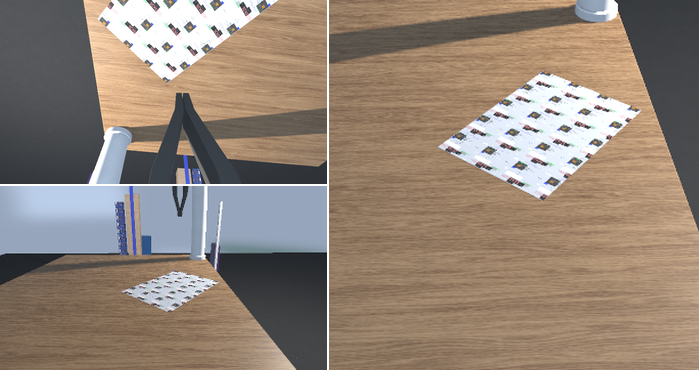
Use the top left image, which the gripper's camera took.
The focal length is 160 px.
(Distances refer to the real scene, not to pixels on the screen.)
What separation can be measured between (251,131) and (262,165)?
2.28 metres

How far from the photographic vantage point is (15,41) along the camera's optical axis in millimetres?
1262

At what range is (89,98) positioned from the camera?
1.60 meters

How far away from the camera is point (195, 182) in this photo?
7.238 ft

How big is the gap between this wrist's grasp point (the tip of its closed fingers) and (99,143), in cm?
217.2

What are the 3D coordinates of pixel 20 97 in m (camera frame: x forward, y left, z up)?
(1.612, 1.439, -0.059)

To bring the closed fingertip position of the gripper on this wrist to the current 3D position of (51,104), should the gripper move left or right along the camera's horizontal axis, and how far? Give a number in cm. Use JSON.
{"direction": "left", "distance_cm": 118.1}

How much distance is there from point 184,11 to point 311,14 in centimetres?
24.7

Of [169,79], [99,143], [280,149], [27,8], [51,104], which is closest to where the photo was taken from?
[169,79]

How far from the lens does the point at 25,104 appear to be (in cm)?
166.1

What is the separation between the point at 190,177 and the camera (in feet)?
7.47

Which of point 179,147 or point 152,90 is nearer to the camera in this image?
point 152,90

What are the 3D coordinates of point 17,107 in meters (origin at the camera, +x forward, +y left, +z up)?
(1.694, 1.550, -0.165)

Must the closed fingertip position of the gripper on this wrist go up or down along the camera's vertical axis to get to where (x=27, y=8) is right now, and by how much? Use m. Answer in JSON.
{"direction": "up", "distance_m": 0.591}

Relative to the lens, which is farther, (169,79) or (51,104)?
(51,104)

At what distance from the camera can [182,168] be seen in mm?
2367

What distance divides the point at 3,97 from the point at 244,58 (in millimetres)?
2195

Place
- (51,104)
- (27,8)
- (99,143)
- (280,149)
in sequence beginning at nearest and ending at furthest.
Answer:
(280,149) → (27,8) → (51,104) → (99,143)

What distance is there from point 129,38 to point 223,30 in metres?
0.20

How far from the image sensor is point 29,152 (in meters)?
2.20

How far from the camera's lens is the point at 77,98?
5.265ft

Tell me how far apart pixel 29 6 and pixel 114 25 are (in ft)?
4.03

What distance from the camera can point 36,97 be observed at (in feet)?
5.27

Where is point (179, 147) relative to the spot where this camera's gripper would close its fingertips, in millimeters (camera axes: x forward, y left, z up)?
(437, -40, -191)

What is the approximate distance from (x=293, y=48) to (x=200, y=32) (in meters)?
0.21

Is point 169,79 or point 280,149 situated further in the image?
point 280,149

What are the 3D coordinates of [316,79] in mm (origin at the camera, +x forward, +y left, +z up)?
(397, -381, 32)
